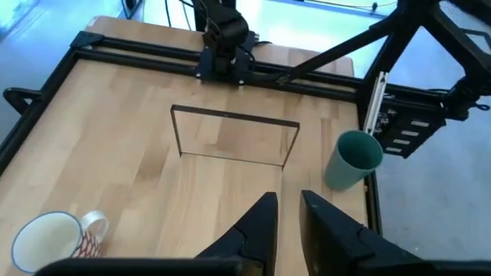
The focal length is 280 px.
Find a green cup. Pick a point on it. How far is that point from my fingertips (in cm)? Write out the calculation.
Where the fingertips would meet: at (283, 207), depth: about 11.0 cm
Green cup: at (356, 157), depth: about 55.5 cm
Ahead = object depth - fingertip depth = 55.5 - 11.0 = 44.5 cm
Right of the fingertips: about 18.5 cm
Down from the fingertips: about -2.2 cm
Distance = sqrt(ahead^2 + right^2 + down^2) = sqrt(44.5^2 + 18.5^2 + (-2.2)^2) = 48.2 cm
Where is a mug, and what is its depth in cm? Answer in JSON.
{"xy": [54, 238], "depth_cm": 40.3}
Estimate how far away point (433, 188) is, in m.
1.705
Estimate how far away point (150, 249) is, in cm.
48.9
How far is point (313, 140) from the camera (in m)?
0.653
